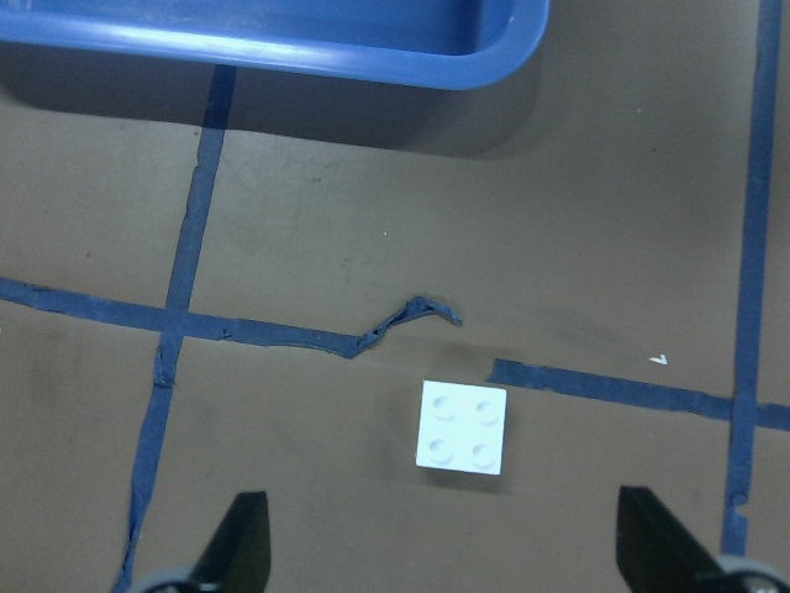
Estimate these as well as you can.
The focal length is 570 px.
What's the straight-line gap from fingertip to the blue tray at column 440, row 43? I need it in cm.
Estimated at 19.6 cm.
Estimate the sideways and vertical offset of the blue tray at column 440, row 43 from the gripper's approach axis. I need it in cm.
Shift 0.7 cm right and 15.9 cm up.
